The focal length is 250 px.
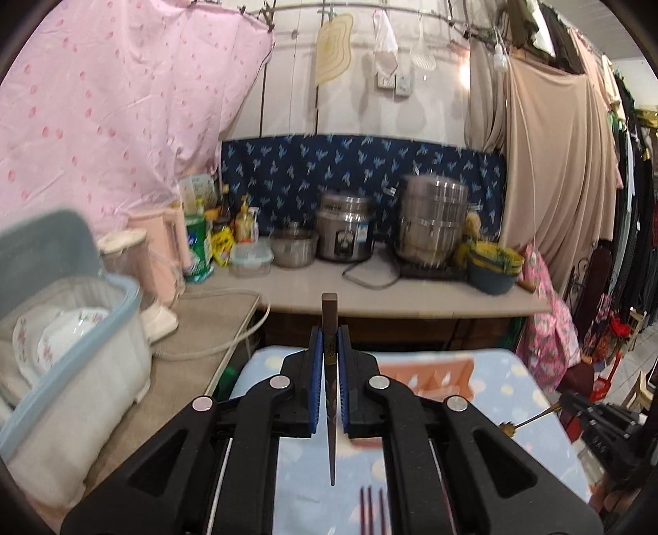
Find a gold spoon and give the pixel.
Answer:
[529, 421]

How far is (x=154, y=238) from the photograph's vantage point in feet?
1.678

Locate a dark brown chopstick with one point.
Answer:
(330, 412)

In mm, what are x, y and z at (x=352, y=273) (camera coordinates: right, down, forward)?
(84, 26, 914)

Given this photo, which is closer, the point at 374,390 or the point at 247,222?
the point at 374,390

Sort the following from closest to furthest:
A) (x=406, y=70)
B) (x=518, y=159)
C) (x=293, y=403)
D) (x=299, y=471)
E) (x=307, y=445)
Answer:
1. (x=293, y=403)
2. (x=299, y=471)
3. (x=307, y=445)
4. (x=518, y=159)
5. (x=406, y=70)

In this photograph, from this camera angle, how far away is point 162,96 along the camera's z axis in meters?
0.564

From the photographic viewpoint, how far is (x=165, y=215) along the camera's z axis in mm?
530

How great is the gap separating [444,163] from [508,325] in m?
0.807

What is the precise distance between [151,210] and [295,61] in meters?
1.067

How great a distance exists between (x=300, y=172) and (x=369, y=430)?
3.895 ft

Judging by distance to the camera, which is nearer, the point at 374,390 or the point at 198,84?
the point at 374,390

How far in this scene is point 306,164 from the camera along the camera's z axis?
1.113 m

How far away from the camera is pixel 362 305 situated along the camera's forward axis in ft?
2.343

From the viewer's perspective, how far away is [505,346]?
0.905 metres

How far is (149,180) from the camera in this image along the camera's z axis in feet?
2.021

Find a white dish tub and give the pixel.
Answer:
(78,371)

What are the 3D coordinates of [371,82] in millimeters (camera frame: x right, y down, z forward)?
(216, -947, 1038)

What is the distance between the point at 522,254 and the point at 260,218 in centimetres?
139.8

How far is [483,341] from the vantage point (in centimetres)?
88.6
